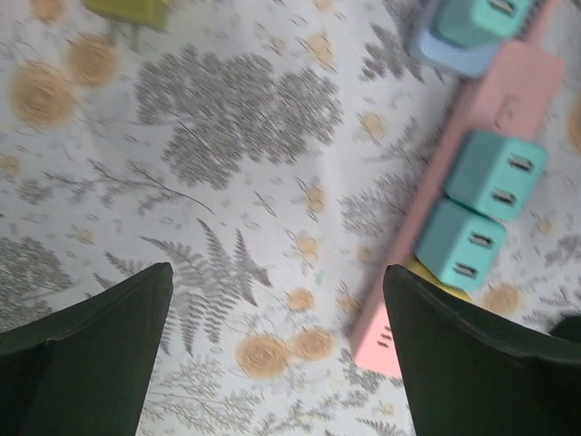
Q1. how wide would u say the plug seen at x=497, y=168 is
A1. 4.2 centimetres or so.

